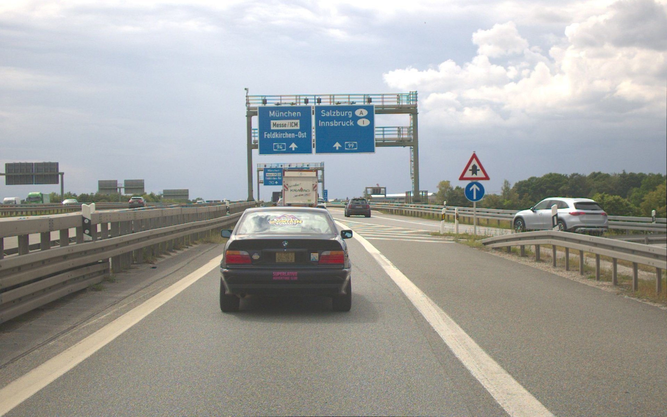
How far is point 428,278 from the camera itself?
21.2 metres

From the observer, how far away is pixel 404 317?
14.5 meters

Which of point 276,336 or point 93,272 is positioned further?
point 93,272

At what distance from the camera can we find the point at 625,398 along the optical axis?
894cm

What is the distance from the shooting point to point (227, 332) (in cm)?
1307

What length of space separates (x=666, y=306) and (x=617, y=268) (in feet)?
24.3

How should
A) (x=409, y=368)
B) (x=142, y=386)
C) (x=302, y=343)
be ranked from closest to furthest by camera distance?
(x=142, y=386) → (x=409, y=368) → (x=302, y=343)

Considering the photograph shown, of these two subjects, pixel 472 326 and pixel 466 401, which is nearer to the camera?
pixel 466 401

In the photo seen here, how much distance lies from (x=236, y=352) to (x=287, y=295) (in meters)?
2.37

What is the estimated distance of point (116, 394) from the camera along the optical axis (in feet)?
29.6

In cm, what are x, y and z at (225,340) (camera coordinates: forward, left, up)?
(1227, 109, -140)

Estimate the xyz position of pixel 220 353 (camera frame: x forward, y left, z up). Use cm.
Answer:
(1141, 107, -142)

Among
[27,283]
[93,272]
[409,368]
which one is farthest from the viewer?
[93,272]

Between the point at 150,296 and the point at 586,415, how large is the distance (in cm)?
1044

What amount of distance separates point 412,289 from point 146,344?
7612 millimetres

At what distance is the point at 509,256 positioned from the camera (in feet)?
94.4

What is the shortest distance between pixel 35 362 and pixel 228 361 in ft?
5.67

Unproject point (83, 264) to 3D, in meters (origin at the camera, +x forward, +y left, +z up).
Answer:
(16.46, 3.42, -0.83)

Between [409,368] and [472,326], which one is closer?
[409,368]

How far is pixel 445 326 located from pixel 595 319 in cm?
208

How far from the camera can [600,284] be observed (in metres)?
20.7

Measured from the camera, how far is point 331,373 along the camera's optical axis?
33.1 feet

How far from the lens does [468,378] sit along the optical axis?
978 centimetres
